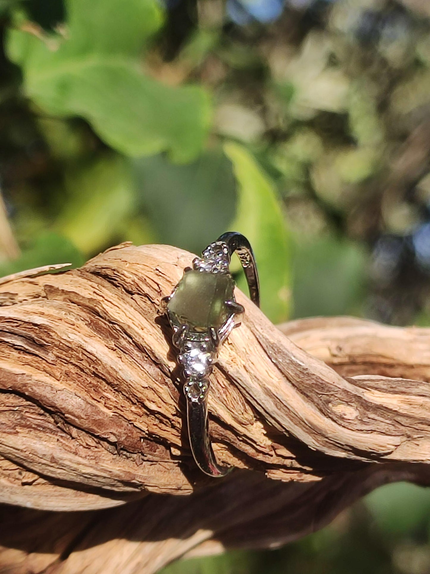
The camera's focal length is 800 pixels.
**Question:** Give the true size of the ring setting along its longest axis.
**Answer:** 0.019 metres

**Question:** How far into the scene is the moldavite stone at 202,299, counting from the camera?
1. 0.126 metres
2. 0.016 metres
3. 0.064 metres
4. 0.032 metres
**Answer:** 3

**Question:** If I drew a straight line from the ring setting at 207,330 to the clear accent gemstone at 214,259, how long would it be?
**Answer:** 0.006 metres

